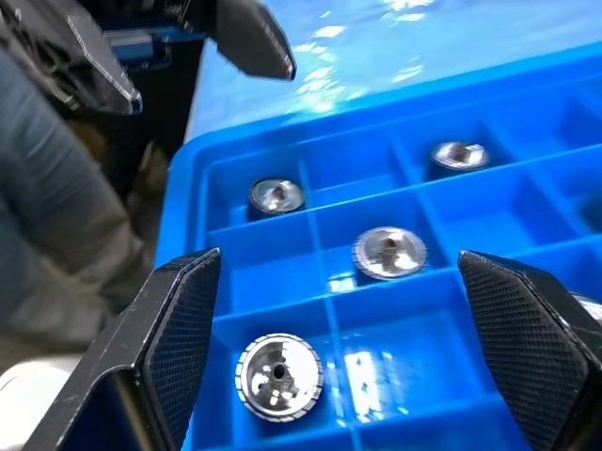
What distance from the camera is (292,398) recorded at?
5.69 inches

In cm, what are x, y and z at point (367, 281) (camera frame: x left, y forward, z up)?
(-3.3, 17.4, -2.5)

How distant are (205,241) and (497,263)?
12.6cm

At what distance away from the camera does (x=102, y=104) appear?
10.6 cm

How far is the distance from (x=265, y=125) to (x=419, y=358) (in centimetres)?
13.7

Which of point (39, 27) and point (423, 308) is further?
point (423, 308)

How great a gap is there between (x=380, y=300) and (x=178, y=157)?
4.89 inches

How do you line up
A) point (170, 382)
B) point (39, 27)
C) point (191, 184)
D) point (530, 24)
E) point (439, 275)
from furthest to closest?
point (530, 24), point (191, 184), point (439, 275), point (39, 27), point (170, 382)

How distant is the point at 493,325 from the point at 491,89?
15.5 centimetres

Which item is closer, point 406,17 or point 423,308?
point 423,308

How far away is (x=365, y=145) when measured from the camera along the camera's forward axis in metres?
0.208

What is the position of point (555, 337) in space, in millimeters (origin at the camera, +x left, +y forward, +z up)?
(-46, 65, -19)

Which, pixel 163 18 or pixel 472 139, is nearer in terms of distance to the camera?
pixel 163 18

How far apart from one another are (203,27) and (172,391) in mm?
148

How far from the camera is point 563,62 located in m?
0.187

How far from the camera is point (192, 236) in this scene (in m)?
0.168

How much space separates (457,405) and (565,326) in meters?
0.075

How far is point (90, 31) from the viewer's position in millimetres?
101

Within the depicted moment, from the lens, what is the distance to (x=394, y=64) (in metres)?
0.330

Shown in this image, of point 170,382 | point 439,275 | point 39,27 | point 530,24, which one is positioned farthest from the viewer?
point 530,24

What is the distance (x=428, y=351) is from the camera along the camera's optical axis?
158 mm

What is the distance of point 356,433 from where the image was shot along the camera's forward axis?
12.6cm

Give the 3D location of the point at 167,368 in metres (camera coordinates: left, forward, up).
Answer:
(0.023, 0.066, -0.025)
